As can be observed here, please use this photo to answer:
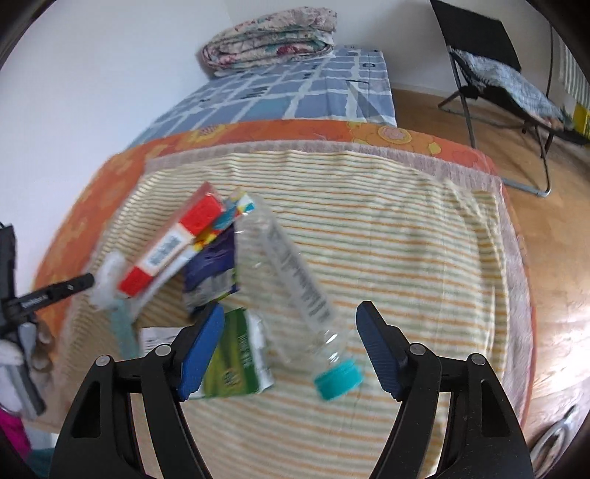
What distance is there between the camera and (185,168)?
13.76 inches

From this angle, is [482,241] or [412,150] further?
[412,150]

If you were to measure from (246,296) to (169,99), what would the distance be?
3.796 ft

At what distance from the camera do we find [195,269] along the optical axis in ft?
0.613

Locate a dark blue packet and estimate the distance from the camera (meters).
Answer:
[212,273], 0.172 meters

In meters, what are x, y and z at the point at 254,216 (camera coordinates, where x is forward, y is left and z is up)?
(0.254, 0.041, 0.031)

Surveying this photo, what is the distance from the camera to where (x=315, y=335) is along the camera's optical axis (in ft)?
0.574

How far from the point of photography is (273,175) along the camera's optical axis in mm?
288

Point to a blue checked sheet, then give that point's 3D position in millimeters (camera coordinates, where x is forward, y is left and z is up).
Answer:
[288, 96], at (547, 7, 421)

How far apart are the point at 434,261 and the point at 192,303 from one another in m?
0.227

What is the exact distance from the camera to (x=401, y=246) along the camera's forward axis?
202 millimetres

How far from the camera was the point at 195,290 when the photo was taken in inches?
7.13

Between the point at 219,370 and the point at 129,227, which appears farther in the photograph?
the point at 129,227

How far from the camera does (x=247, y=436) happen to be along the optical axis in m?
0.134

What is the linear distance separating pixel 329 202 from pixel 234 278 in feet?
0.459

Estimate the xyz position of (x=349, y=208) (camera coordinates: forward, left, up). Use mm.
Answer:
(236, -63, 39)

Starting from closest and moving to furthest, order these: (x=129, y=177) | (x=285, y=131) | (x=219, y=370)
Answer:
1. (x=219, y=370)
2. (x=285, y=131)
3. (x=129, y=177)

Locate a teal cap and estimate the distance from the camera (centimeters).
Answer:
[337,381], 11.9 centimeters

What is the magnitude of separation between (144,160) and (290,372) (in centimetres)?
58.7

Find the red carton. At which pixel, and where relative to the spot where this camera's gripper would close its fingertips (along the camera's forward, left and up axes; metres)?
[173, 247], offset (0.053, 0.104, 0.034)

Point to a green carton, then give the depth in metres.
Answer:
(236,361), 0.137 metres

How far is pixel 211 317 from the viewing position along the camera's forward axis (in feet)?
0.321

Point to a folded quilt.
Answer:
(273, 41)
